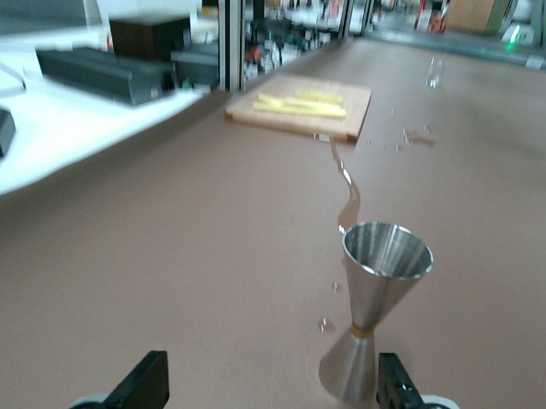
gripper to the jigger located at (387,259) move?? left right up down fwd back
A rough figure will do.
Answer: That's 6 centimeters right, 4 centimeters up and 5 centimeters forward.
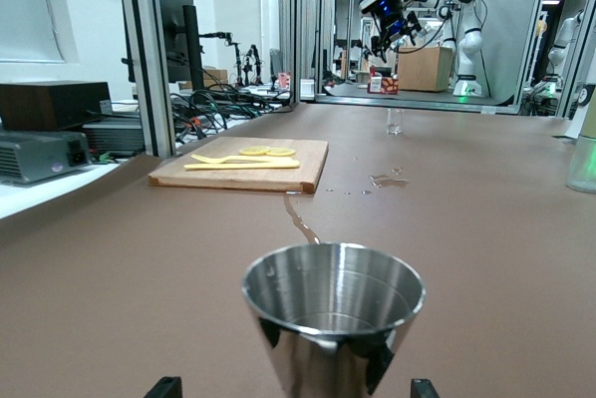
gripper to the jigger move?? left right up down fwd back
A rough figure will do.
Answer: That's 1 centimeter right, 4 centimeters up and 4 centimeters back.
